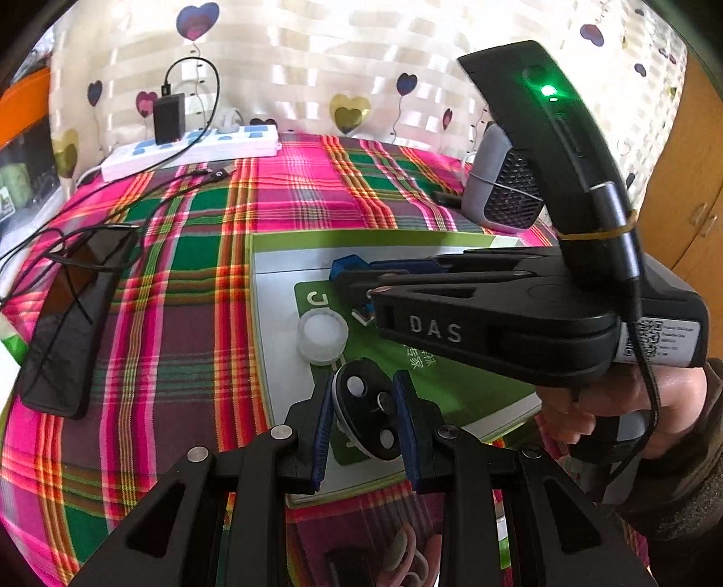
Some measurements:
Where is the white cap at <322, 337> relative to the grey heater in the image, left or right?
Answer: left
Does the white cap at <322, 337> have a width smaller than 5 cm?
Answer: yes
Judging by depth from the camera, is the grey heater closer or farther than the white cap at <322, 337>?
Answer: farther
